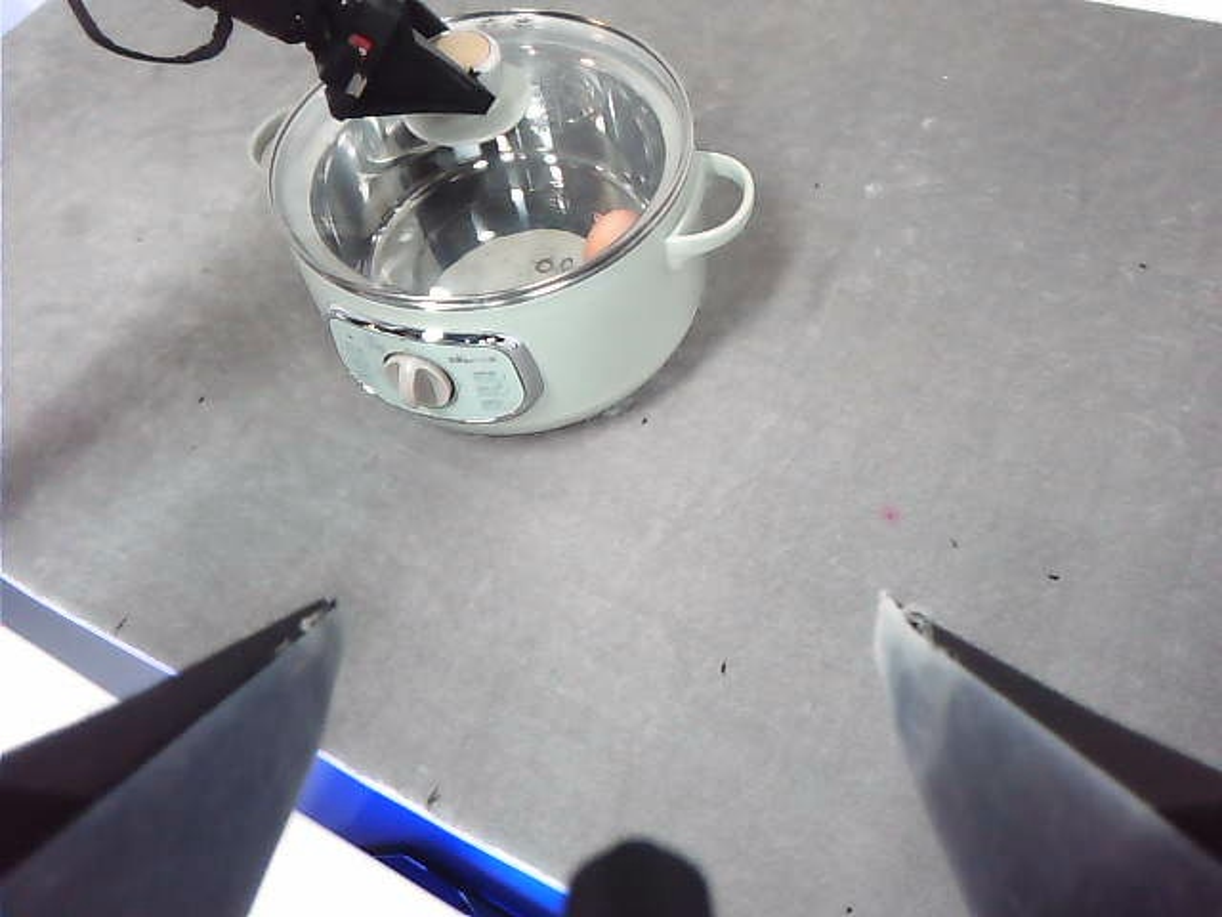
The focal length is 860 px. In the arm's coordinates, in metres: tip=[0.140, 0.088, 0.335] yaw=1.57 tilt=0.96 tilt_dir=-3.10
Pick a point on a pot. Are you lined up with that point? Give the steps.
Pot: pixel (575, 354)
Where the gripper would land if it went straight down: (666, 895)
Offset right in the image ≈ -0.041 m
Offset up in the image ≈ 0.251 m
Image right, in the arm's axes = (cos(yaw), sin(yaw)) = (cos(1.57), sin(1.57)) = (0.001, 1.000)
Image up, in the arm's axes = (-sin(yaw), cos(yaw)) = (-1.000, 0.001)
Move = offset right × image right + offset up × image up = -0.041 × (0.001, 1.000) + 0.251 × (-1.000, 0.001) = (-0.251, -0.041) m
Goal = tip + move = (0.140, 0.088) + (-0.251, -0.041) = (-0.111, 0.047) m
Distance to move = √((-0.251)² + (-0.041)²) = 0.254 m
Lined up (within 0.02 m)? 0.254 ≥ 0.02, so no
